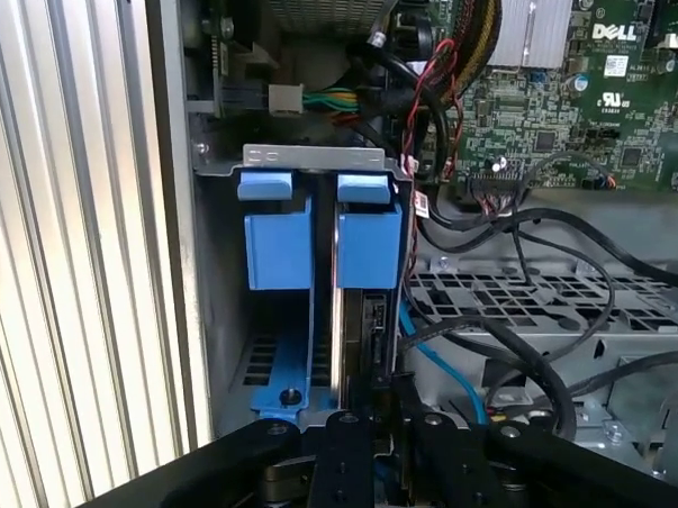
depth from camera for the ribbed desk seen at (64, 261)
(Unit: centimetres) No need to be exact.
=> About 30 centimetres.
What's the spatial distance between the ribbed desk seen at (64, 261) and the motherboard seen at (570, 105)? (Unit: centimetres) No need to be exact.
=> About 35 centimetres.
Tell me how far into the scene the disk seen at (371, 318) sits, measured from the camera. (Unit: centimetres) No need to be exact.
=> About 16 centimetres.
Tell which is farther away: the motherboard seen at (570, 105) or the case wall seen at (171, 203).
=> The motherboard.
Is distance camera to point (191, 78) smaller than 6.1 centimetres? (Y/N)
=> N.
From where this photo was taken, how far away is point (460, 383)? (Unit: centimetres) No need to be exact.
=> About 23 centimetres.
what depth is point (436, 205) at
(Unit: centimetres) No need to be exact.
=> About 29 centimetres.
